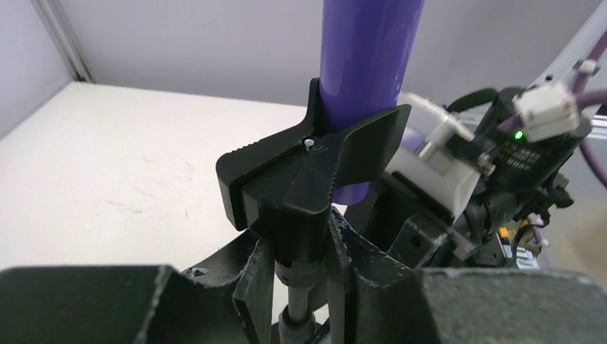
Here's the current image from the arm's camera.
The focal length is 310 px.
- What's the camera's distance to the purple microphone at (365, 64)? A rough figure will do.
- 4 inches.
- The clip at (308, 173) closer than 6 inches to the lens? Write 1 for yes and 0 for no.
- 1
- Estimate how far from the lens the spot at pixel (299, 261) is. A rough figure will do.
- 4 inches.
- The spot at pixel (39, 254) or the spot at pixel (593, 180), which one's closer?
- The spot at pixel (39, 254).
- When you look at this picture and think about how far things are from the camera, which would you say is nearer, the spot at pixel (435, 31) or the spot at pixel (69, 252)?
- The spot at pixel (69, 252).
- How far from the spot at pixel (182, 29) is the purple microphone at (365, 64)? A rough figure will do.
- 23 inches.
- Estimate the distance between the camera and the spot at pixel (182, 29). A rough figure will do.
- 23 inches.
